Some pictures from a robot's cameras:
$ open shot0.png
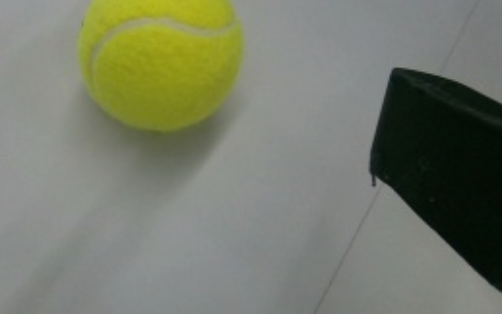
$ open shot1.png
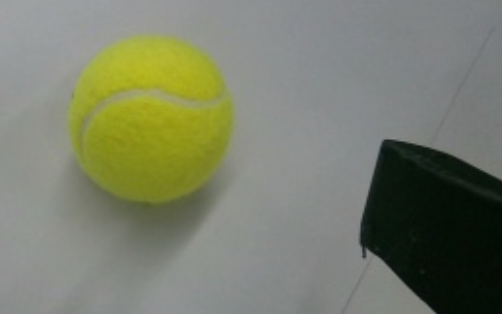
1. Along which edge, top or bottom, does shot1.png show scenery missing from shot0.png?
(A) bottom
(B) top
(B) top
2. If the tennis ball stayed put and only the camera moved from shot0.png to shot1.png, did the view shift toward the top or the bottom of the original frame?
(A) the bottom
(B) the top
(B) the top
